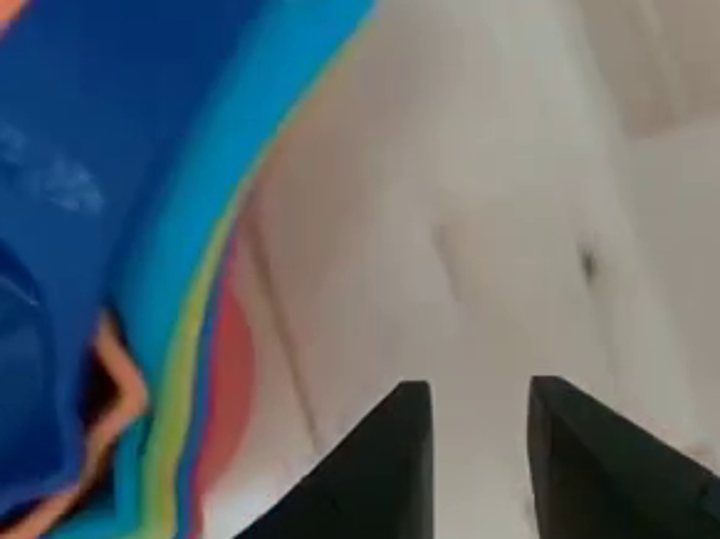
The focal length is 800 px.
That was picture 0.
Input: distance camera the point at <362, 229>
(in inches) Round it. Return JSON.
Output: {"result_in": 8}
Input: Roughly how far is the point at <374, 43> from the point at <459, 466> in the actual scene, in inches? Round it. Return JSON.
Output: {"result_in": 4}
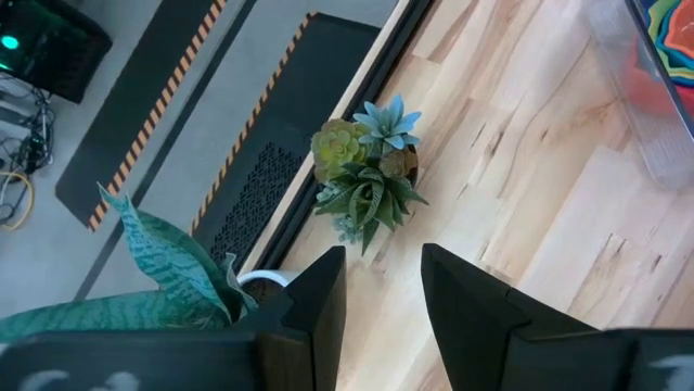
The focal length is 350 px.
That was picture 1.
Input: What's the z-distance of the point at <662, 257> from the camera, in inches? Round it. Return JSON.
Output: {"result_in": 11}
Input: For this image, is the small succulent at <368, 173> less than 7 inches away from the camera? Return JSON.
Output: {"result": false}
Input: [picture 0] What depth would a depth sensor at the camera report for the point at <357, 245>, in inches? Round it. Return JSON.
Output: {"result_in": 8}
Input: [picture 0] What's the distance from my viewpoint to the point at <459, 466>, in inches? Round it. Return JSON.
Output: {"result_in": 8}
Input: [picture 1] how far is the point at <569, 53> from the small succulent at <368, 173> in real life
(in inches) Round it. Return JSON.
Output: {"result_in": 10}
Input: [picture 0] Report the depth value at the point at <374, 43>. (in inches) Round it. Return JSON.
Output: {"result_in": 8}
